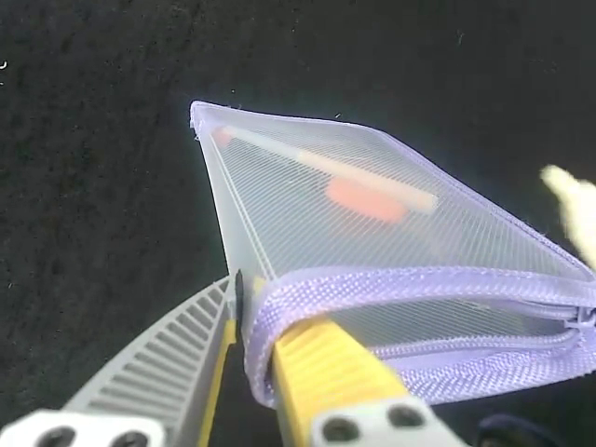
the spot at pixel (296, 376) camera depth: 9.4 centimeters
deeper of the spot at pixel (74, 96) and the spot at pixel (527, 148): The spot at pixel (527, 148)
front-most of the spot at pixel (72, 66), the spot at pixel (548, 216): The spot at pixel (72, 66)
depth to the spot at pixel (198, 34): 29.1 centimeters
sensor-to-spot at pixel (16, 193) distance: 27.1 centimeters
